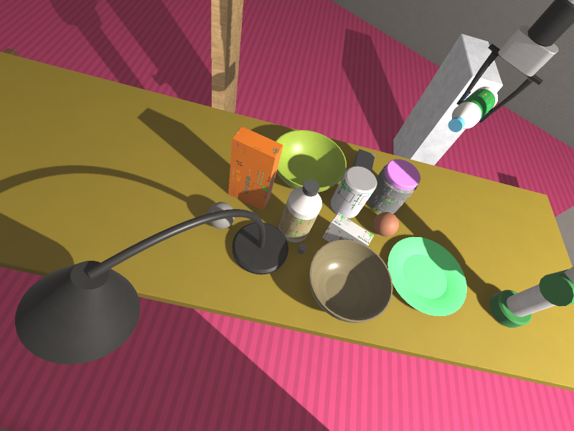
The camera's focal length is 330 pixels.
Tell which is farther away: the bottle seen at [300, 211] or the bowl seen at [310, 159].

bowl

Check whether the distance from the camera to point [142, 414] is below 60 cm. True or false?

false

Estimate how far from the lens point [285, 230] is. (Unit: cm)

70

